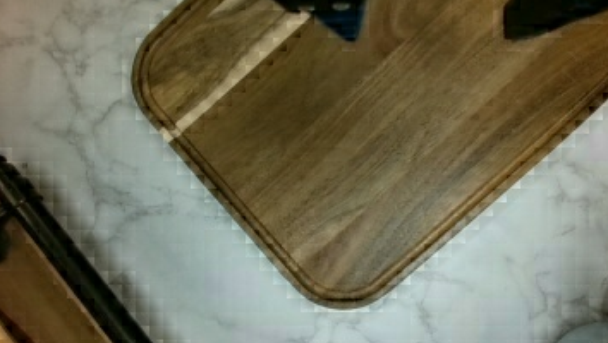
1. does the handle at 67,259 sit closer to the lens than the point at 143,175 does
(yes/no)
Yes
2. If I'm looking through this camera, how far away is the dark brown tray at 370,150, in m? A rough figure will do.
About 0.45 m
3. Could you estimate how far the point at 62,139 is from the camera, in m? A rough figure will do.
About 0.50 m
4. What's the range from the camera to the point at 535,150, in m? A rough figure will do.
About 0.44 m
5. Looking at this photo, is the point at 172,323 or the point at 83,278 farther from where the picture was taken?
The point at 172,323
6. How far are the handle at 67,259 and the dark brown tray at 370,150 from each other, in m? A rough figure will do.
About 0.25 m
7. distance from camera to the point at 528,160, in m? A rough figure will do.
About 0.44 m
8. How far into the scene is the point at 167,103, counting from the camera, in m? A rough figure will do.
About 0.48 m
